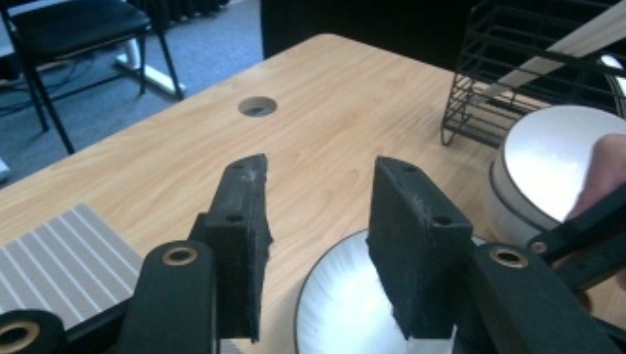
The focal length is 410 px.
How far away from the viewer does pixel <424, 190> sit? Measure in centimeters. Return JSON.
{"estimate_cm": 9.0}
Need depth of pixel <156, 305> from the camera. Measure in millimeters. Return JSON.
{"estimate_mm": 57}
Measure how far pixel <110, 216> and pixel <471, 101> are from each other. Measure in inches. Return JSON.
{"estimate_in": 16.0}
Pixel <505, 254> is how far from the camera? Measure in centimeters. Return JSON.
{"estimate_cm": 7.5}
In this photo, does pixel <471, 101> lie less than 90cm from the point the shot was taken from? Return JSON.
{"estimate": true}
